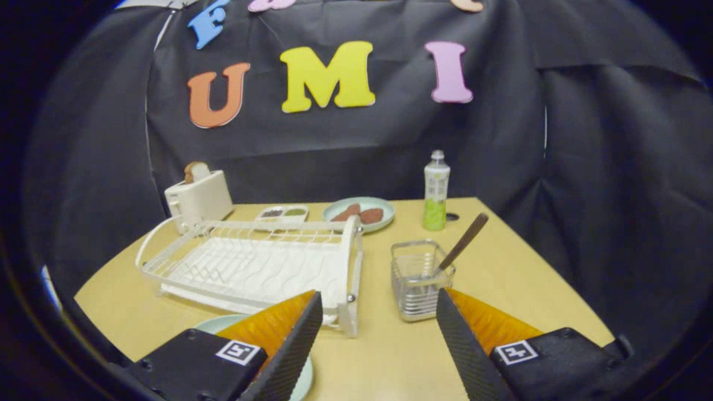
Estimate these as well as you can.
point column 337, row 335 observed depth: 28 centimetres.
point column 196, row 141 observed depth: 82 centimetres.
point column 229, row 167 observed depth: 88 centimetres.
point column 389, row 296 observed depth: 35 centimetres.
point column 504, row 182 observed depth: 86 centimetres.
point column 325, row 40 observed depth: 72 centimetres.
